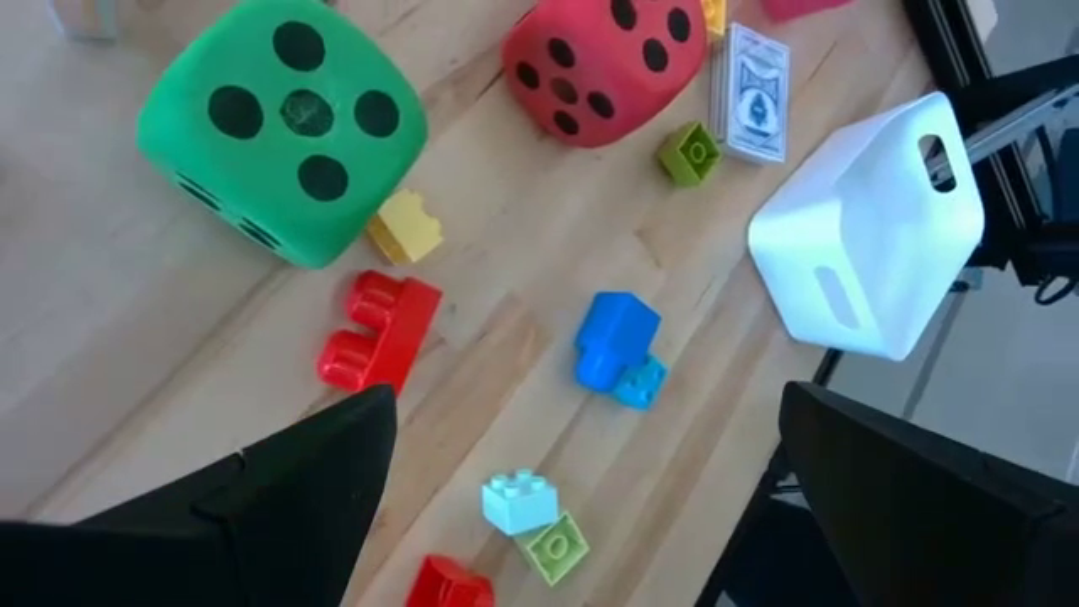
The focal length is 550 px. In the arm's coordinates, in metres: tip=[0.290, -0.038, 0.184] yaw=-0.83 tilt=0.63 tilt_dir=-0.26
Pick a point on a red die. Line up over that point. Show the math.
Red die: at (601, 56)
Going straight down, the gripper lands at: (379, 343)
Offset right in the picture ~ 0.096 m
Offset up in the picture ~ 0.136 m
Picture right, in the arm's axes = (cos(yaw), sin(yaw)) = (cos(-0.83), sin(-0.83)) = (0.675, -0.738)
Picture up, in the arm's axes = (-sin(yaw), cos(yaw)) = (0.738, 0.675)
Move = offset right * picture right + offset up * picture up = 0.096 * (0.675, -0.738) + 0.136 * (0.738, 0.675) = (0.165, 0.021) m
Goal = tip + move = (0.290, -0.038) + (0.165, 0.021) = (0.455, -0.017) m
Length of the move = sqrt(0.165**2 + 0.021**2) = 0.166 m
Lined up already (within 0.02 m)? 0.166 >= 0.02, so no
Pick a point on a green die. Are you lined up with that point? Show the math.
Green die: at (282, 123)
Going straight down, the gripper lands at: (379, 343)
Offset right in the picture ~ -0.044 m
Offset up in the picture ~ 0.082 m
Picture right, in the arm's axes = (cos(yaw), sin(yaw)) = (cos(-0.83), sin(-0.83)) = (0.675, -0.738)
Picture up, in the arm's axes = (-sin(yaw), cos(yaw)) = (0.738, 0.675)
Move = offset right * picture right + offset up * picture up = -0.044 * (0.675, -0.738) + 0.082 * (0.738, 0.675) = (0.031, 0.088) m
Goal = tip + move = (0.290, -0.038) + (0.031, 0.088) = (0.321, 0.050) m
Length of the move = sqrt(0.031**2 + 0.088**2) = 0.093 m
Lined up (within 0.02 m)? 0.093 >= 0.02, so no
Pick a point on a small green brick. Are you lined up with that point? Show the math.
Small green brick: at (552, 547)
Going straight down, the gripper lands at: (379, 343)
Offset right in the picture ~ 0.103 m
Offset up in the picture ~ -0.127 m
Picture right, in the arm's axes = (cos(yaw), sin(yaw)) = (cos(-0.83), sin(-0.83)) = (0.675, -0.738)
Picture up, in the arm's axes = (-sin(yaw), cos(yaw)) = (0.738, 0.675)
Move = offset right * picture right + offset up * picture up = 0.103 * (0.675, -0.738) + (-0.127) * (0.738, 0.675) = (-0.024, -0.162) m
Goal = tip + move = (0.290, -0.038) + (-0.024, -0.162) = (0.266, -0.200) m
Length of the move = sqrt((-0.024)**2 + (-0.162)**2) = 0.164 m
Lined up (within 0.02 m)? 0.164 >= 0.02, so no
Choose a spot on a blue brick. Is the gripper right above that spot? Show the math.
Blue brick: at (619, 327)
Going straight down, the gripper lands at: (379, 343)
Offset right in the picture ~ 0.142 m
Offset up in the picture ~ 0.003 m
Picture right, in the arm's axes = (cos(yaw), sin(yaw)) = (cos(-0.83), sin(-0.83)) = (0.675, -0.738)
Picture up, in the arm's axes = (-sin(yaw), cos(yaw)) = (0.738, 0.675)
Move = offset right * picture right + offset up * picture up = 0.142 * (0.675, -0.738) + 0.003 * (0.738, 0.675) = (0.098, -0.103) m
Goal = tip + move = (0.290, -0.038) + (0.098, -0.103) = (0.388, -0.141) m
Length of the move = sqrt(0.098**2 + (-0.103)**2) = 0.142 m
Lined up (within 0.02 m)? 0.142 >= 0.02, so no
